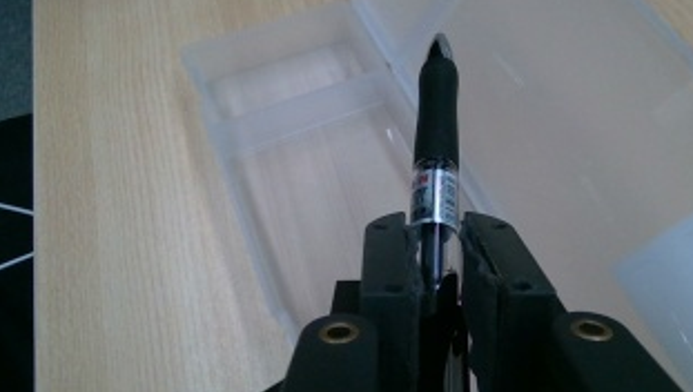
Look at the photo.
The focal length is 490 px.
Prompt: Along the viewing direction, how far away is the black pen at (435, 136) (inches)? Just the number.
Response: 4.2

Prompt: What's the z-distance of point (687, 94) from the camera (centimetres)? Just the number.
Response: 19.5

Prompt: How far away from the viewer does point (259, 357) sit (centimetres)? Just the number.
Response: 15.5

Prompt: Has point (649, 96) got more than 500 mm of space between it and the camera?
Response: No

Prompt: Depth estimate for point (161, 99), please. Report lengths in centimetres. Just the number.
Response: 21.1

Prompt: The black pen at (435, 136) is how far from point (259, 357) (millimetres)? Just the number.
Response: 94

